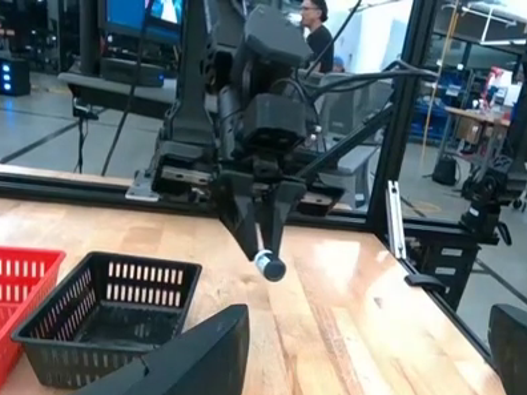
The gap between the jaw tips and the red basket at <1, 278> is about 44 centimeters.
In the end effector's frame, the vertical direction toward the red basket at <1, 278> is down.
